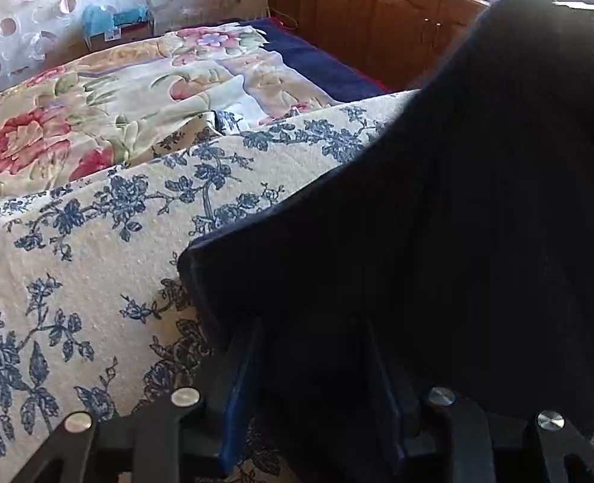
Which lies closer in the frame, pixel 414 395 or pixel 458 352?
pixel 414 395

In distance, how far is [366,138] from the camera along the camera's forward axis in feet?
0.760

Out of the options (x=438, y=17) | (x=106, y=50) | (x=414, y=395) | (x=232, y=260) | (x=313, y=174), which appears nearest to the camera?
(x=414, y=395)

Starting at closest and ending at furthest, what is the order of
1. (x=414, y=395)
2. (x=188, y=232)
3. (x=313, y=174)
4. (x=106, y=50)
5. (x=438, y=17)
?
(x=414, y=395) → (x=188, y=232) → (x=313, y=174) → (x=106, y=50) → (x=438, y=17)

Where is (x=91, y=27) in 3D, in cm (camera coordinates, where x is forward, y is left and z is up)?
(127.5, 95.9, 96.5)

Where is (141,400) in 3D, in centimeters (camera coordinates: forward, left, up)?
(11.8, 5.8, -5.8)

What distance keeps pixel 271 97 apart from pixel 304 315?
769mm

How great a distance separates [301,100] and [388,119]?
1.940ft

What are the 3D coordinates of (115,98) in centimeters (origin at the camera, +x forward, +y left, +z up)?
(78.1, 45.5, 34.9)

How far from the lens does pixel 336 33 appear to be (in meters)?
1.529

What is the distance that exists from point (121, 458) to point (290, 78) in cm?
91.3

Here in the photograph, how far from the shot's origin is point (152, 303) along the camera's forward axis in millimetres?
144

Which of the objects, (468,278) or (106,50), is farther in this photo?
(106,50)

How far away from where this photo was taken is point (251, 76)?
85.9cm

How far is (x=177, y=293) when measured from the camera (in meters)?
0.148

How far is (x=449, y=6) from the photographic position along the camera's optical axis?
3.329ft

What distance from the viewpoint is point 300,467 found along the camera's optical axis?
105mm

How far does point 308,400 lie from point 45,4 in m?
1.889

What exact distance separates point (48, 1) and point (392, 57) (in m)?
1.582

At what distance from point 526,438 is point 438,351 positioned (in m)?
0.049

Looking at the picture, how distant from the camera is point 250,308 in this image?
0.124 m

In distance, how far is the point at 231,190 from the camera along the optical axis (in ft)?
0.625

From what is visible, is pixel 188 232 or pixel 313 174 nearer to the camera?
pixel 188 232
